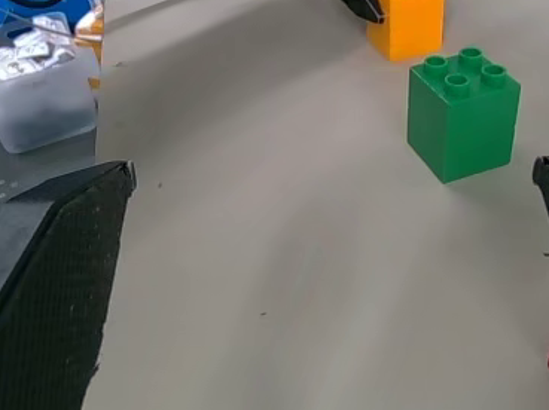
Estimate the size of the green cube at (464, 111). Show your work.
Real size ~ 5.0 cm
Edges: (464, 49), (464, 176)
Size in the image = 176 - 49 = 127 px
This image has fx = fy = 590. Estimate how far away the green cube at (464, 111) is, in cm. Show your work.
Depth = focal length * real size / size in the image = 590 * 5.0 / 127 = 23.2 cm
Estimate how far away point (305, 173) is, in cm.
24.5
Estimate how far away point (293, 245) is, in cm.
21.2
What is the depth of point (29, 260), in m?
0.066
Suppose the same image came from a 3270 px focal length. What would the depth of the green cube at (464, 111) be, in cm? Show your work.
Depth = focal length * real size / size in the image = 3270 * 5.0 / 127 = 128.7 cm
